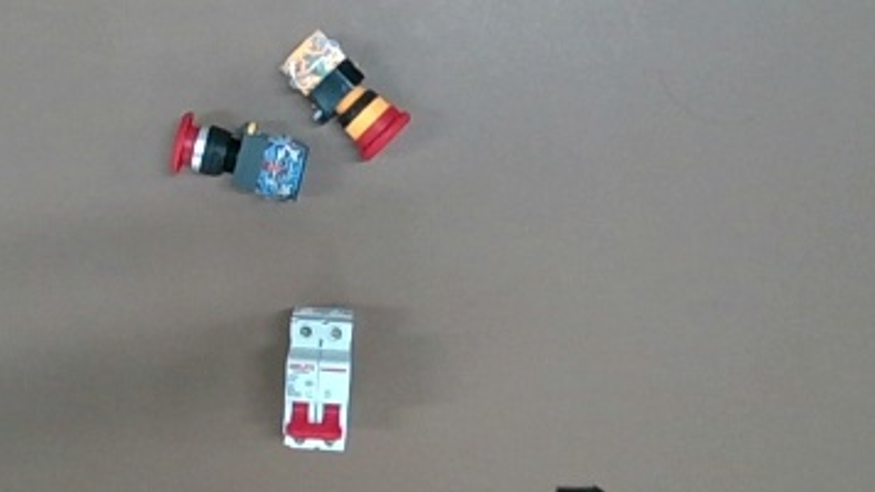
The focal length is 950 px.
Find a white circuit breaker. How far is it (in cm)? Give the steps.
Position in the image: (318, 380)
Edges: (314, 449), (322, 309)
Apparent size = √((322 − 314)² + (449 − 309)²) = 140 px
Actual size ≈ 7.9 cm
Distance = focal length × actual size / apparent size = 950 × 7.9 / 140 = 53.6 cm
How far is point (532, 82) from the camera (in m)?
0.574
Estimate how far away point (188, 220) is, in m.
0.586
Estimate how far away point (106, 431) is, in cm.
59.8
